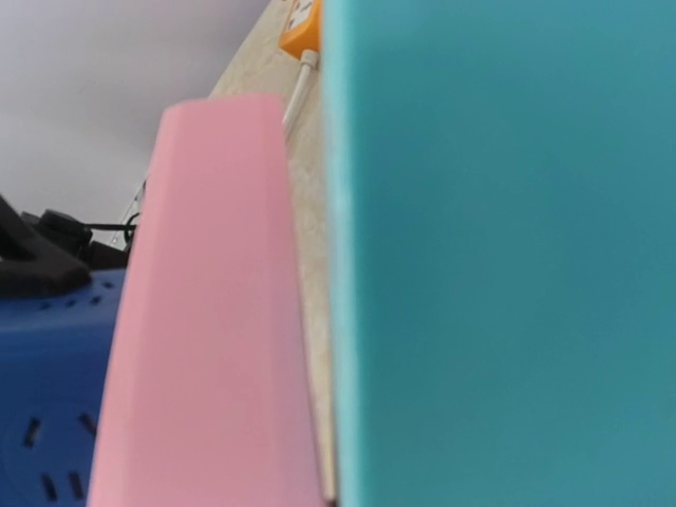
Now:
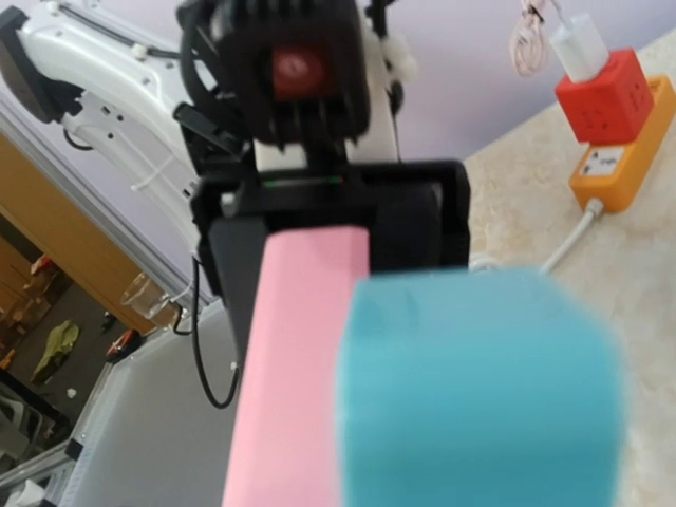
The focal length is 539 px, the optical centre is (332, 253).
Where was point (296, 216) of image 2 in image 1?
out of view
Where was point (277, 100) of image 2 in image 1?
out of view
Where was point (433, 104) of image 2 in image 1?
[179, 20]
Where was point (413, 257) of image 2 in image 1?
out of view
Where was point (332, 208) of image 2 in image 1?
out of view
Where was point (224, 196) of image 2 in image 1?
out of view
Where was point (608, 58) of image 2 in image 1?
out of view
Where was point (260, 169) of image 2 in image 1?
out of view
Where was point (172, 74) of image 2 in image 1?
out of view
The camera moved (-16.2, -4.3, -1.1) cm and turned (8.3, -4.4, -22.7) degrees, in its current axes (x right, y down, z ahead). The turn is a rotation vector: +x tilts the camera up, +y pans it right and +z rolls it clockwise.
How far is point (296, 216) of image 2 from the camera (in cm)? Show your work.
In image 1: out of view, so can't triangulate
Depth by eye: about 17.7 cm
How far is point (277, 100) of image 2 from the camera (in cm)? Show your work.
In image 1: out of view, so can't triangulate
Depth by eye: about 14.3 cm
